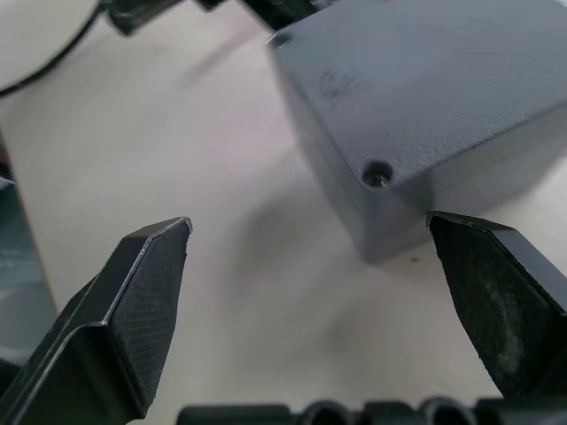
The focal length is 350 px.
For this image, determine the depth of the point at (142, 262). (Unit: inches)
2.7

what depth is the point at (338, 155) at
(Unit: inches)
3.4

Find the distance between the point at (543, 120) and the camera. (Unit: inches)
3.2

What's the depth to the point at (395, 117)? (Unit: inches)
3.5

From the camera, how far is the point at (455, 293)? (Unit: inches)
3.5

